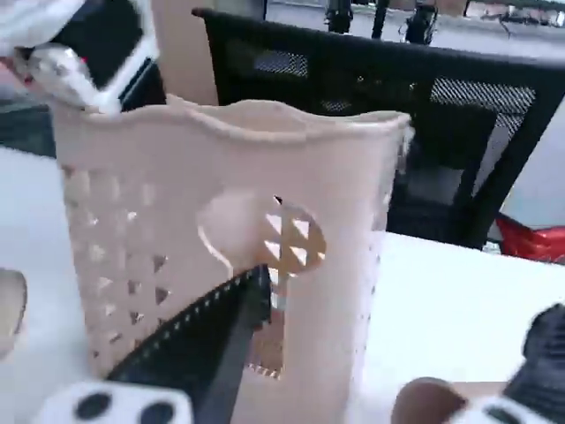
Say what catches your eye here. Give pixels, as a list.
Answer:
- black mesh office chair [353, 79]

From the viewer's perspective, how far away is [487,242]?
0.623m

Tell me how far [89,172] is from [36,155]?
0.368 metres

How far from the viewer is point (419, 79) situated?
1.511ft

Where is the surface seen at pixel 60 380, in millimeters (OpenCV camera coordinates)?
(-130, 94, 224)

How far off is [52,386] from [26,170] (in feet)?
0.988

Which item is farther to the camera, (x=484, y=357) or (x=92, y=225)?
(x=484, y=357)

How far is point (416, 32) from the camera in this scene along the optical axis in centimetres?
105.9

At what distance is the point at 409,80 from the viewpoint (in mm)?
466

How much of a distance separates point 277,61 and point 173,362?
0.493m

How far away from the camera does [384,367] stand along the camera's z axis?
0.851 ft

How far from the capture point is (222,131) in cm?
14.1

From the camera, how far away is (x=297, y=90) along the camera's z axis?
53.6cm

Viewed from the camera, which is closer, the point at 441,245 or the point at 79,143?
the point at 79,143

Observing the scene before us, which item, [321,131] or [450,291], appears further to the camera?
[450,291]

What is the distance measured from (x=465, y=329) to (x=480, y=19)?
160.7cm

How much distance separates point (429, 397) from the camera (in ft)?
0.567

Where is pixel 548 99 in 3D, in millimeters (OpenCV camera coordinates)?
(290, -128, 451)
